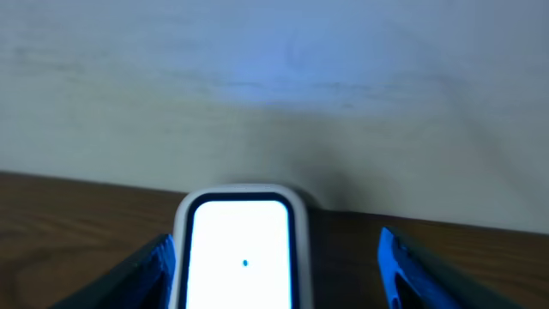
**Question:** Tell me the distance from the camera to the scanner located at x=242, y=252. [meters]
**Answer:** 0.172 metres.

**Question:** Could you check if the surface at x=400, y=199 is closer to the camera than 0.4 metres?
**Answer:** Yes.

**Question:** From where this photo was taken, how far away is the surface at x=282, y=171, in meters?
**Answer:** 0.239 metres.

